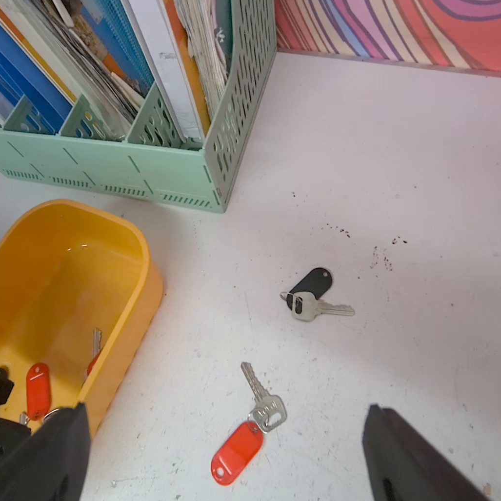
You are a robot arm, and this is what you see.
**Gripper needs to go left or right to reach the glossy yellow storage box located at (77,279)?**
Left, that's it.

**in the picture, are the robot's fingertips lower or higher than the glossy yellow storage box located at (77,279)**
In the picture, the robot's fingertips appear lower than the glossy yellow storage box located at (77,279).

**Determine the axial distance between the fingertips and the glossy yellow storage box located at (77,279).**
Around 24.2 centimetres to go.

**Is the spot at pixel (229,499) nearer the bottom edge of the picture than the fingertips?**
Yes.

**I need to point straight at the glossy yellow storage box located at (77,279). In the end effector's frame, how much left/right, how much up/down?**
Move 17.3 centimetres to the left and 10.8 centimetres down.

